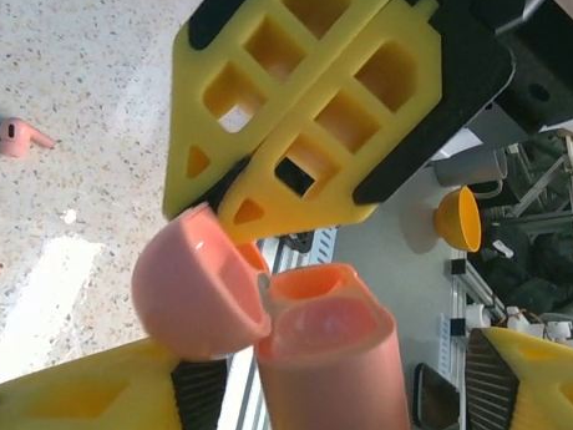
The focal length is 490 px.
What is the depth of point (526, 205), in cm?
355.9
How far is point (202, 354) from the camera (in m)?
0.07
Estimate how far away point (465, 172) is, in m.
0.86
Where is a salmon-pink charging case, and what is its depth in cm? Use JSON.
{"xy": [196, 297], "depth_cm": 6.4}
